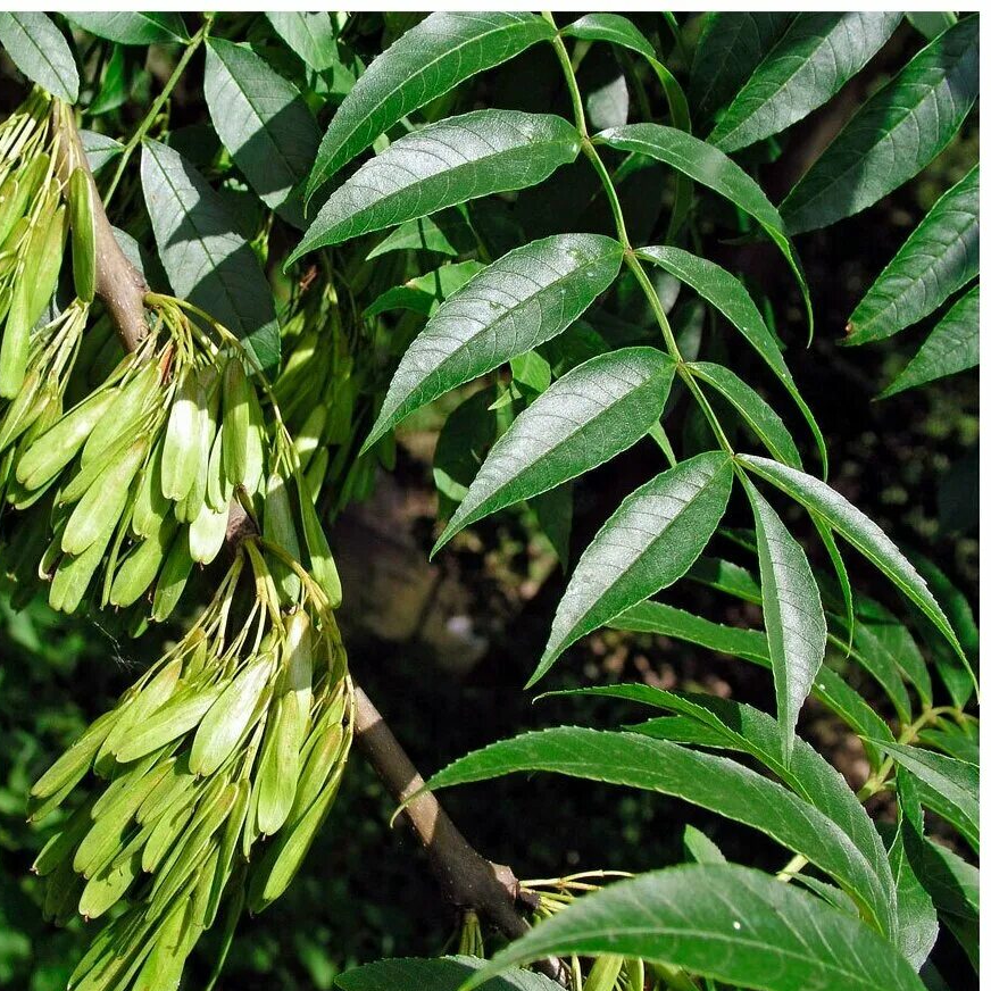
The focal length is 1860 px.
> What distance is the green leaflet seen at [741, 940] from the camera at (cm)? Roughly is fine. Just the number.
34
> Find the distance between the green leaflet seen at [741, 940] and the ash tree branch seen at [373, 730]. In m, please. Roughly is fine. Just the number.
0.14
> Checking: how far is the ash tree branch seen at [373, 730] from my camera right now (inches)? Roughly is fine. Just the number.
18
